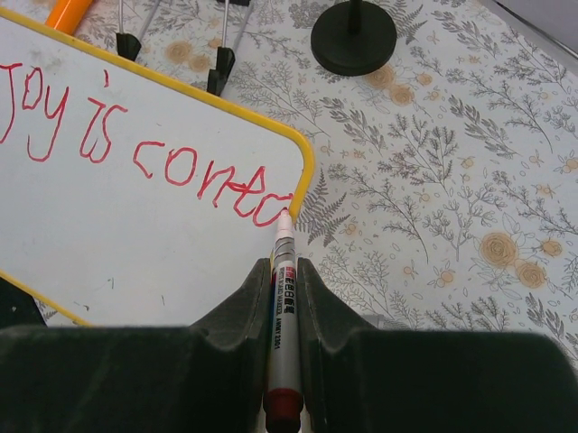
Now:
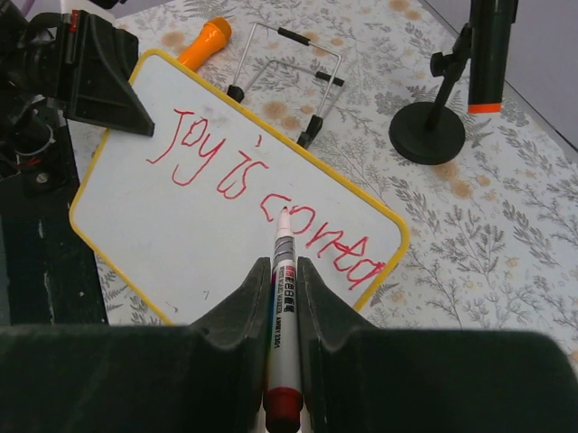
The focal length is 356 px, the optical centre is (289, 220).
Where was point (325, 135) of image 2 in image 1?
[241, 68]
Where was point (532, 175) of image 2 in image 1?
[476, 60]
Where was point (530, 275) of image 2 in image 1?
[489, 172]
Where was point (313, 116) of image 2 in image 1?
[219, 48]
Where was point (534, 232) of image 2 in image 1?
[486, 124]
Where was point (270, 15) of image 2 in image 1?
out of view
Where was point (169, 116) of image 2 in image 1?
[0, 82]
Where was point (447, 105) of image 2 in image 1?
[371, 0]
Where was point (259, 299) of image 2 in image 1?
on the gripper
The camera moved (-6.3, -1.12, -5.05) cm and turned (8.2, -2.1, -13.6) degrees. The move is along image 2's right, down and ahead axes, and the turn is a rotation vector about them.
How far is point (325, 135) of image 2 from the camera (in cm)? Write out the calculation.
In image 1: (241, 68)
Lens distortion: small
Without the rotation = (241, 68) rotated by (-8.2, 2.1, 13.6) degrees = (285, 120)
Shift in x = 285 - 325 = -40 px
Pixels from centre = 285 - 289 = -4 px
Depth = (focal length * move right - pixels from centre * move ahead) / shift = (356 * (-6.3) - (-4) * (-5.05)) / (-40) = (-2242.8 - 20.2) / (-40) = -2263 / (-40) = 56.6 cm
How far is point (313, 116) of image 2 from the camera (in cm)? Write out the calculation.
In image 1: (219, 48)
Lens distortion: small
Without the rotation = (219, 48) rotated by (-8.2, 2.1, 13.6) degrees = (270, 98)
Shift in x = 270 - 313 = -43 px
Pixels from centre = 270 - 289 = -19 px
Depth = (focal length * move right - pixels from centre * move ahead) / shift = (356 * (-6.3) - (-19) * (-5.05)) / (-43) = (-2242.8 - 95.95) / (-43) = -2338.75 / (-43) = 54.4 cm
